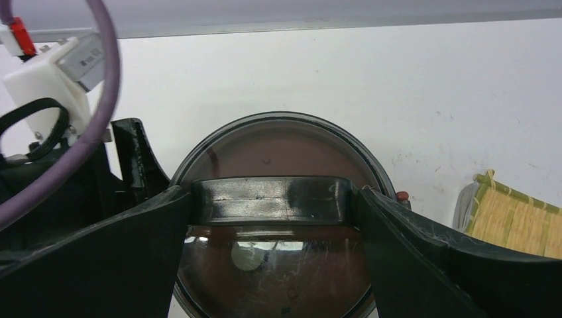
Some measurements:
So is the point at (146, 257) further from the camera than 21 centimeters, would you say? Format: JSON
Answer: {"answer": false}
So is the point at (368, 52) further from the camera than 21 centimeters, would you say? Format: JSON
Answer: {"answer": true}
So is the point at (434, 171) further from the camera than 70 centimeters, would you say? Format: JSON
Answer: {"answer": false}
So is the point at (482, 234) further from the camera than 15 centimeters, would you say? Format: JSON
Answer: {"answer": true}
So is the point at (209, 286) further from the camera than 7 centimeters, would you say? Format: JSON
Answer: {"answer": true}
